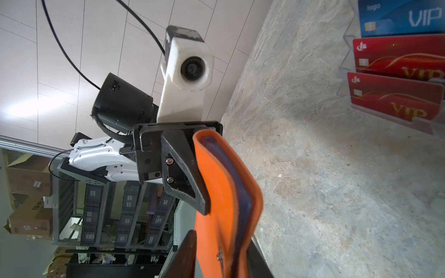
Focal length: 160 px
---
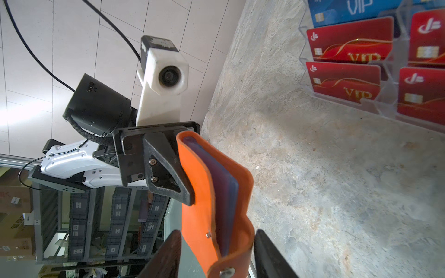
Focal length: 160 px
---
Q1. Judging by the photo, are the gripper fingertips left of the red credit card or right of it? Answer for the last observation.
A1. Left.

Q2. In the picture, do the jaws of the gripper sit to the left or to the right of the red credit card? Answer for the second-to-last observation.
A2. Left.

